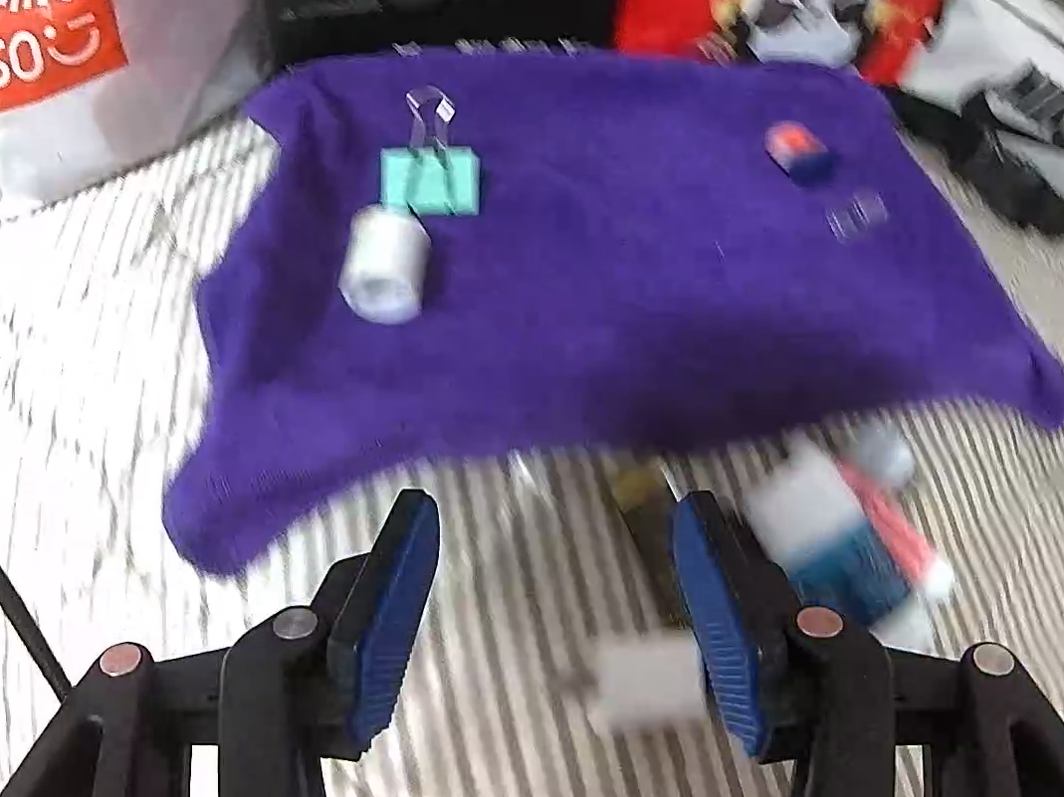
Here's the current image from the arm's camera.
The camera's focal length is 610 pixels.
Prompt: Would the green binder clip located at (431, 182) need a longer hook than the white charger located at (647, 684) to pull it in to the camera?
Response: yes

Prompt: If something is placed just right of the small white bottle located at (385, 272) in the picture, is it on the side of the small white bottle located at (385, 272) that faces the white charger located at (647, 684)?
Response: yes

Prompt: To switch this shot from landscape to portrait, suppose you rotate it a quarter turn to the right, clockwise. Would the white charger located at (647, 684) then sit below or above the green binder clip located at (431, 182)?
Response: below

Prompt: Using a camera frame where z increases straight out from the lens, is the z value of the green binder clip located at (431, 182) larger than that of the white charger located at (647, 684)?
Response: yes

